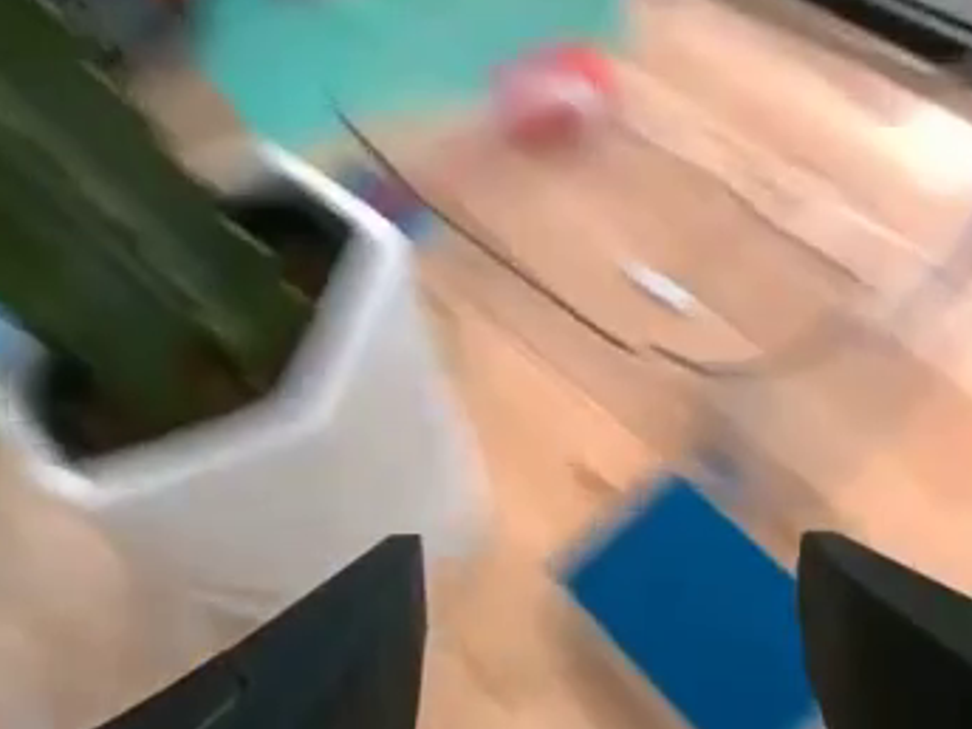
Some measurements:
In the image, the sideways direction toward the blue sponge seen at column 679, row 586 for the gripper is right.
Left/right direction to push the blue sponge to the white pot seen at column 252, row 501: left.
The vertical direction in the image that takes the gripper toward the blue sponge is down.
